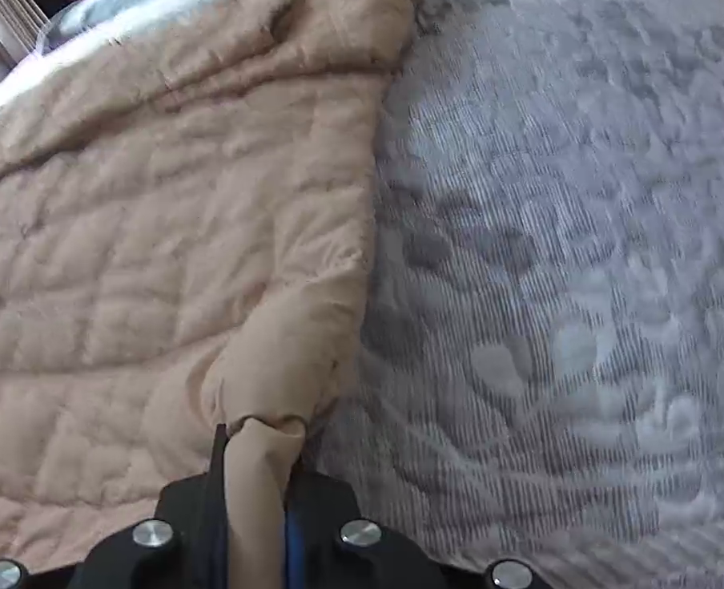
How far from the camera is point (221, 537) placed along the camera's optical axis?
0.075 metres

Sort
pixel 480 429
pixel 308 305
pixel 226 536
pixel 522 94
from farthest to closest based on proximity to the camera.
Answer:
pixel 522 94, pixel 480 429, pixel 308 305, pixel 226 536

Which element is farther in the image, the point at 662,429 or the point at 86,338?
the point at 86,338

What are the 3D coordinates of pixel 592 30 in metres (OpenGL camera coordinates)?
(0.176, 0.187, -0.290)

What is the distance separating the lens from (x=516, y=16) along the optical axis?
32.1 cm

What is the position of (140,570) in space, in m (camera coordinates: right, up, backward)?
(-0.032, -0.042, -0.060)

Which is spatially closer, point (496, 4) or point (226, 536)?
point (226, 536)

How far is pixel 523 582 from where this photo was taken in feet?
0.216

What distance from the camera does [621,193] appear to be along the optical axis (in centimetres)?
20.2

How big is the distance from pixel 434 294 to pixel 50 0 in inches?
101.71

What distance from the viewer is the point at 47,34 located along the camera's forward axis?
3.149 ft

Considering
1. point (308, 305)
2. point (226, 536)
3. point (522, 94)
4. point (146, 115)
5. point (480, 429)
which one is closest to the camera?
point (226, 536)

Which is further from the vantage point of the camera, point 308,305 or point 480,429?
point 480,429

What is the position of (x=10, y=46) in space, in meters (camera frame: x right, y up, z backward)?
(-1.453, 1.135, -1.530)

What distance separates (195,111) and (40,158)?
0.580 ft

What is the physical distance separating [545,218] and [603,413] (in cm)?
8.9

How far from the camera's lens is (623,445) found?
0.475 ft

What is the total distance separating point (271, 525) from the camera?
0.082 metres

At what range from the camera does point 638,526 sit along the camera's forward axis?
0.128 m

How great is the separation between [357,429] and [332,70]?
0.736 feet

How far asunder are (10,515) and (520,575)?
7.97 inches

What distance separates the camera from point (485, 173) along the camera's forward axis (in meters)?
0.228

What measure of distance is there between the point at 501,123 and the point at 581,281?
10.7 cm
